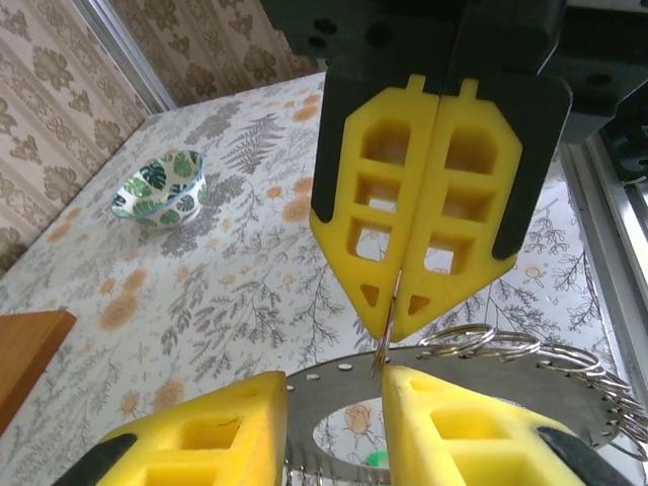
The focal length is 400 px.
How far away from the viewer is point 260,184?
0.490 m

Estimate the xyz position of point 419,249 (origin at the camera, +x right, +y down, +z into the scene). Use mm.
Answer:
(22, 1, 94)

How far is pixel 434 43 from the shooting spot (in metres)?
0.084

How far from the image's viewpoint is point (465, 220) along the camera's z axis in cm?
9.0

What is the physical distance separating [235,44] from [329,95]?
73.7 cm

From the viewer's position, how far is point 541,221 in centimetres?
31.5

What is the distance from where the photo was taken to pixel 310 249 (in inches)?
14.99

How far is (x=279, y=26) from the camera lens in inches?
4.19

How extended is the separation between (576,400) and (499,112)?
4.00 inches

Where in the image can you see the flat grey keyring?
[557, 379]

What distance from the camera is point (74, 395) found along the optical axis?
0.354 meters

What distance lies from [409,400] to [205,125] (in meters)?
0.692

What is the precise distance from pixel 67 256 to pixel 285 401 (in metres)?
0.559

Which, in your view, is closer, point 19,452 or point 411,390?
point 411,390

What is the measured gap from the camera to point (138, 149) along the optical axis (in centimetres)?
71.2

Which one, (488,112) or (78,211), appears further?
(78,211)

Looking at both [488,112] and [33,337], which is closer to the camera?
[488,112]

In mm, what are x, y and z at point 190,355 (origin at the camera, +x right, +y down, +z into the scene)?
(-118, 97, 340)
